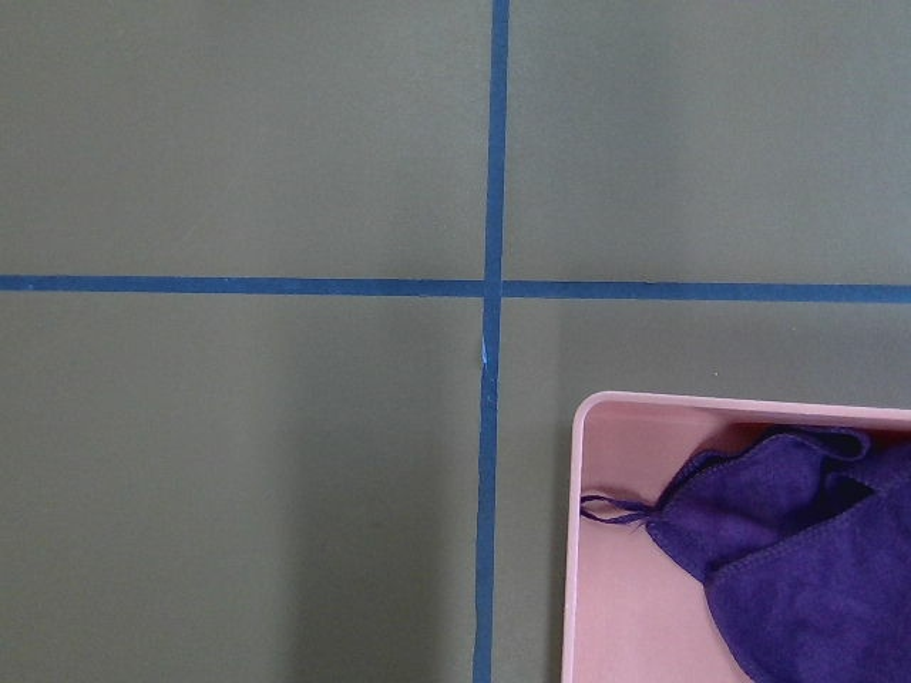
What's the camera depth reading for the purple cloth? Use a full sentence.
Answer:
The purple cloth appears at a camera distance of 333 millimetres.
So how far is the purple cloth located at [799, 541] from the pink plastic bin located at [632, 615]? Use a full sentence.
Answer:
The pink plastic bin located at [632, 615] lies at a distance from the purple cloth located at [799, 541] of about 97 millimetres.
